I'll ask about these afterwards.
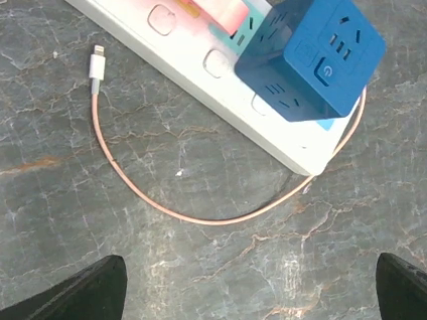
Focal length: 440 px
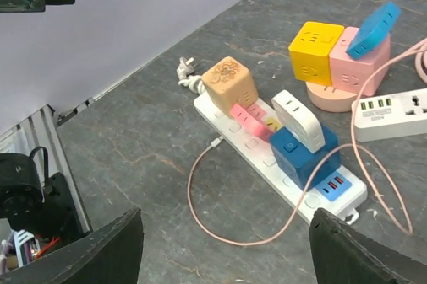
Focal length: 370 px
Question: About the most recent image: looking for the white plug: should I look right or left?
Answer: Right.

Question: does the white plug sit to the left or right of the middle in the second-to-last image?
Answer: Left.

